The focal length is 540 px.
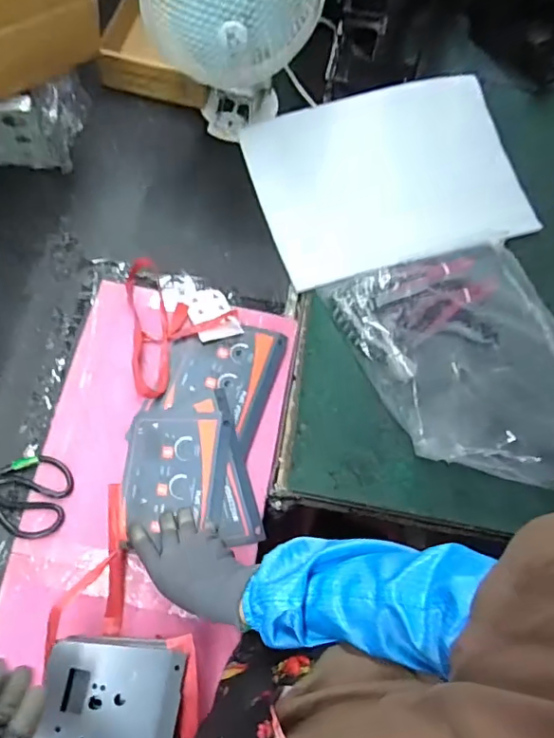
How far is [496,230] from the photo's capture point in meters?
0.916

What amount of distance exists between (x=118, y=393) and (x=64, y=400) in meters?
0.071

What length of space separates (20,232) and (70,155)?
0.153 m

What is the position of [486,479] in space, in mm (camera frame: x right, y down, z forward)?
(267, 153, 724)

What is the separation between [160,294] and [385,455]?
0.380 m

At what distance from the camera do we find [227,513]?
636 mm

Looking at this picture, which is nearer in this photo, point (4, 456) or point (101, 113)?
point (4, 456)

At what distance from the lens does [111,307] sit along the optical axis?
2.451 ft

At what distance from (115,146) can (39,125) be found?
0.156 m

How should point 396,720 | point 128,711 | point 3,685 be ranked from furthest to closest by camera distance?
point 128,711
point 3,685
point 396,720

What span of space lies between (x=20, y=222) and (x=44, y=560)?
1.649 ft

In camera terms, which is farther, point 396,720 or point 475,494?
point 475,494

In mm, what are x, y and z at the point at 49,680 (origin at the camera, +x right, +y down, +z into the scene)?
(-216, 296, 443)

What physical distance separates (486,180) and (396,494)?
1.674 ft

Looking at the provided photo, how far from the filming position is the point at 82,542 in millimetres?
598

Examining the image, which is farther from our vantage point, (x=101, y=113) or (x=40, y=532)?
(x=101, y=113)

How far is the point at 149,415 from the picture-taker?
67.5cm

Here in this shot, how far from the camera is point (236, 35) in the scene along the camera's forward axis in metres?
0.724

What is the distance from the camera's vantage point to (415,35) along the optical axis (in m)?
1.052

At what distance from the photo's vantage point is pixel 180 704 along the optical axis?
18.12 inches

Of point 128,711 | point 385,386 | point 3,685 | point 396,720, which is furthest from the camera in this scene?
point 385,386

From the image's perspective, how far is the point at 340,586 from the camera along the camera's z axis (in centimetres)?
45.4

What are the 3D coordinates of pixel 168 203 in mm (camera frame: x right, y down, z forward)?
(-170, -236, 848)
